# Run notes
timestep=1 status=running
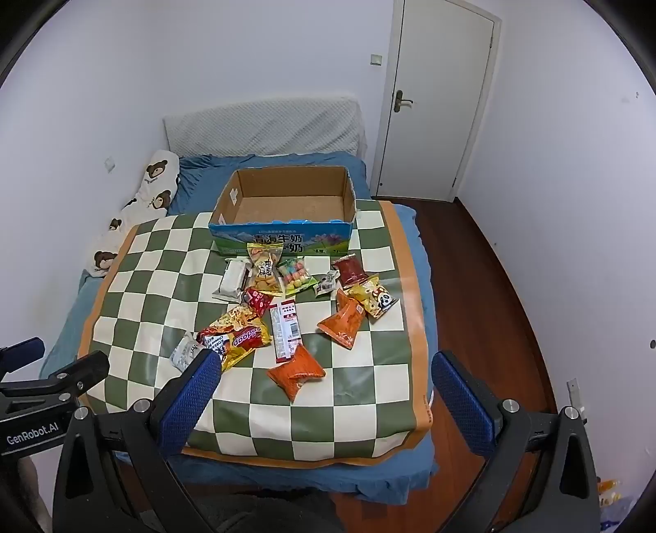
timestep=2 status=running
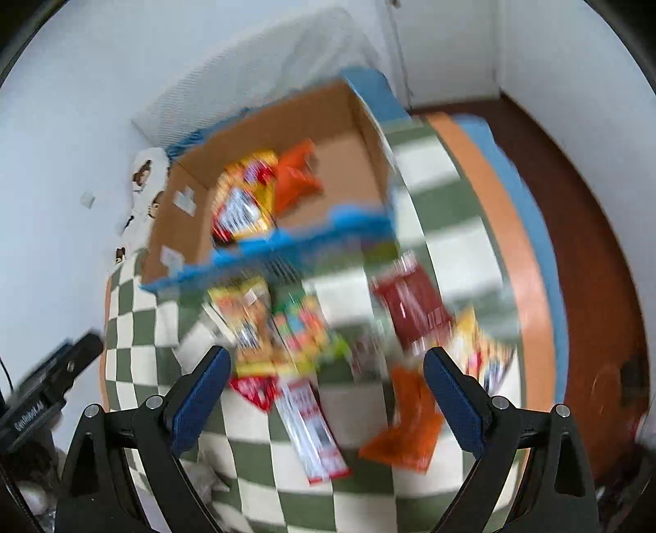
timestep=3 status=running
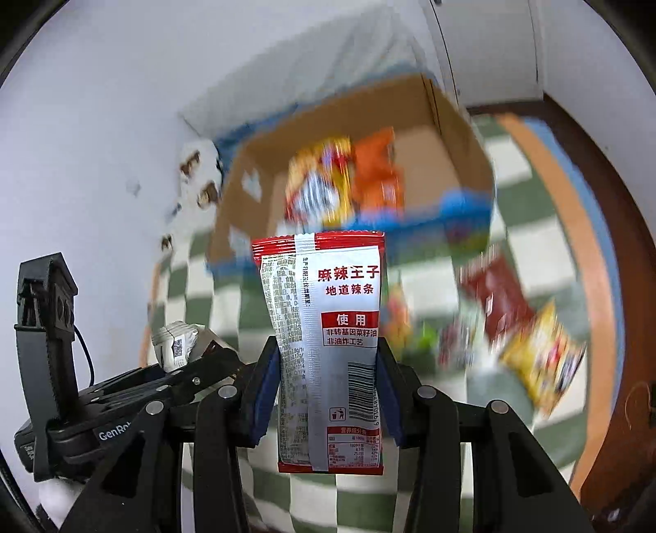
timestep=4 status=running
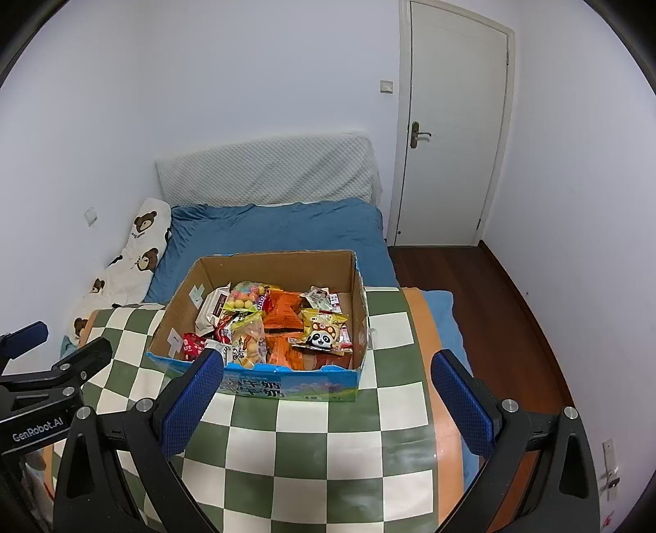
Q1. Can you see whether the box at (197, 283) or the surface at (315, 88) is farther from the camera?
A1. The surface at (315, 88) is farther.

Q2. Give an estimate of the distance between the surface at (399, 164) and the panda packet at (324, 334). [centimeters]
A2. Just about 152 cm.

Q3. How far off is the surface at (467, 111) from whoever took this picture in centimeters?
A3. Close to 124 cm.

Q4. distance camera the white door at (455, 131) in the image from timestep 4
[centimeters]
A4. 136 cm or so.

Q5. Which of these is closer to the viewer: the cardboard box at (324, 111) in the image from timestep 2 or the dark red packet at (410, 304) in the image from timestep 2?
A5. Going with the dark red packet.

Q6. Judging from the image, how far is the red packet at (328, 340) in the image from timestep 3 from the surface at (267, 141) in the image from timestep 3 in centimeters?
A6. Best guess: 40 cm.

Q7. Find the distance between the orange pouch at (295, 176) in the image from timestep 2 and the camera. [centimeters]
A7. Depth: 32 cm.

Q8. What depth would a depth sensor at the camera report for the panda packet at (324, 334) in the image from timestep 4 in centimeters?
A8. About 41 cm from the camera.

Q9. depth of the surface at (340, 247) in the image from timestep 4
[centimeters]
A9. I'd estimate 124 cm.

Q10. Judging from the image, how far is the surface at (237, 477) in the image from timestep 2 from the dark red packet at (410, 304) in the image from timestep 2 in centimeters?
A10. Close to 34 cm.

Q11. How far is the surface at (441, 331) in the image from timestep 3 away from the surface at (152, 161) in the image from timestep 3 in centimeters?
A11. Estimated: 159 cm.

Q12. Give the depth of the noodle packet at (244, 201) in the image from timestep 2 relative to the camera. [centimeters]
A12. I'd estimate 35 cm.

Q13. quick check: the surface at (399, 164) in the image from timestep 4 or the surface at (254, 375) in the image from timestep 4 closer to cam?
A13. The surface at (254, 375) in the image from timestep 4, it seems.

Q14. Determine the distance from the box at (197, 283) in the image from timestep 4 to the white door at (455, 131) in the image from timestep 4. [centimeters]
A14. Roughly 177 cm in a straight line.

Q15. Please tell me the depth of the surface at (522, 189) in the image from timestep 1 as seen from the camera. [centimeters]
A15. Close to 130 cm.

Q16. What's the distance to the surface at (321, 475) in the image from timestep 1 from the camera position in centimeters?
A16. It's 48 cm away.

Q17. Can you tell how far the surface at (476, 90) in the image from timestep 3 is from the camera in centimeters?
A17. 117 cm.

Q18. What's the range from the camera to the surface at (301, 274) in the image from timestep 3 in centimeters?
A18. It's 10 cm away.

